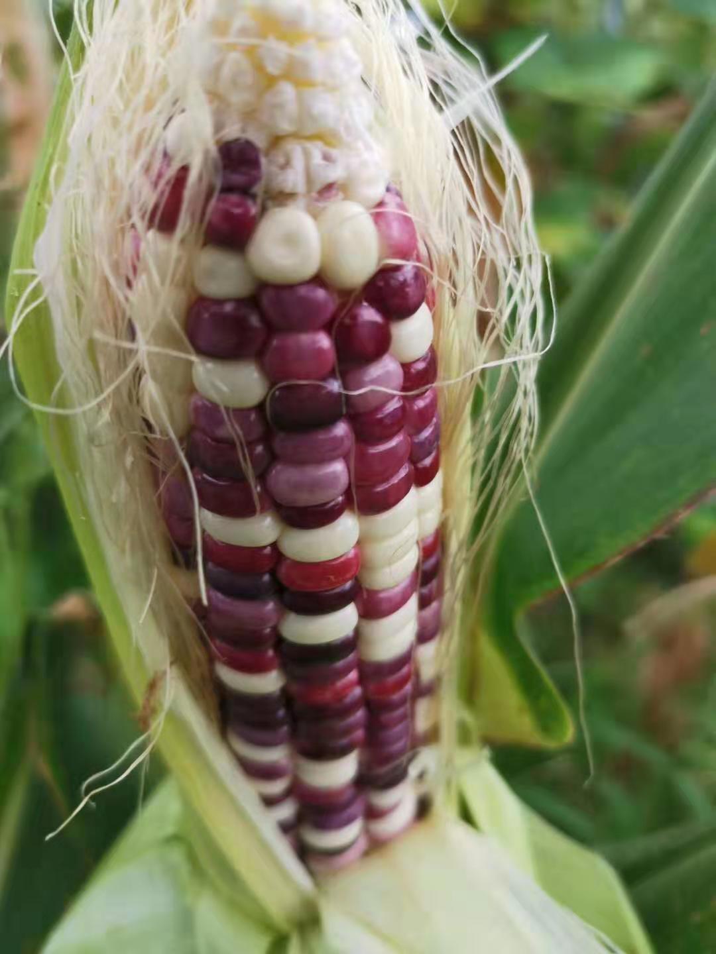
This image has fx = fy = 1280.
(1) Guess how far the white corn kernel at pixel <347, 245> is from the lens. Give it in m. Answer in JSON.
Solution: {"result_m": 0.135}
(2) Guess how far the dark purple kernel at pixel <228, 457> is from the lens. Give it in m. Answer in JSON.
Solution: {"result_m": 0.143}
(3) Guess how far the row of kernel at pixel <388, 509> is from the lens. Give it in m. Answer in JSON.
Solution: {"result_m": 0.153}
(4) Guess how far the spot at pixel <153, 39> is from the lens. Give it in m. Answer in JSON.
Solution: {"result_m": 0.143}
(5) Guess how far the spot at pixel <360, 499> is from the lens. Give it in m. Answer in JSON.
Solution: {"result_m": 0.151}
